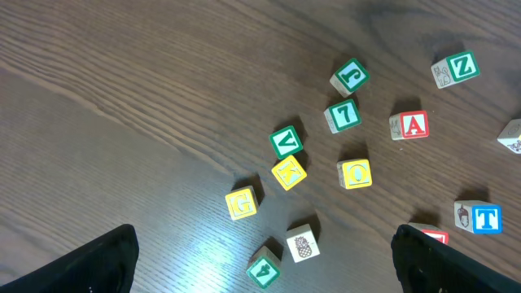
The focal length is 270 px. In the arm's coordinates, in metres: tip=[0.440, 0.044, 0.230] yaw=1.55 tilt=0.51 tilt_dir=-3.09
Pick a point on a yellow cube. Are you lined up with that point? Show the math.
Yellow cube: at (290, 174)
Spot straight below the gripper: (269, 183)
Gap right in the picture ≈ 0.025 m
Gap up in the picture ≈ 0.014 m
Picture right, in the arm's axes = (cos(yaw), sin(yaw)) = (cos(1.55), sin(1.55)) = (0.021, 1.000)
Picture up, in the arm's axes = (-sin(yaw), cos(yaw)) = (-1.000, 0.021)
Move = gap right × picture right + gap up × picture up = 0.025 × (0.021, 1.000) + 0.014 × (-1.000, 0.021) = (-0.013, 0.025) m
Target = tip + move = (0.440, 0.044) + (-0.013, 0.025) = (0.427, 0.069) m
Distance to move = √((-0.013)² + 0.025²) = 0.028 m
Lined up (within 0.02 m)? 0.028 ≥ 0.02, so no
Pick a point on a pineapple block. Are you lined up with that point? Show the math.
Pineapple block: at (301, 240)
Spot straight below the gripper: (269, 183)
Gap right in the picture ≈ 0.037 m
Gap up in the picture ≈ -0.060 m
Picture right, in the arm's axes = (cos(yaw), sin(yaw)) = (cos(1.55), sin(1.55)) = (0.021, 1.000)
Picture up, in the arm's axes = (-sin(yaw), cos(yaw)) = (-1.000, 0.021)
Move = gap right × picture right + gap up × picture up = 0.037 × (0.021, 1.000) + (-0.060) × (-1.000, 0.021) = (0.061, 0.036) m
Target = tip + move = (0.440, 0.044) + (0.061, 0.036) = (0.501, 0.080) m
Distance to move = √(0.061² + 0.036²) = 0.071 m
Lined up (within 0.02 m)? 0.071 ≥ 0.02, so no
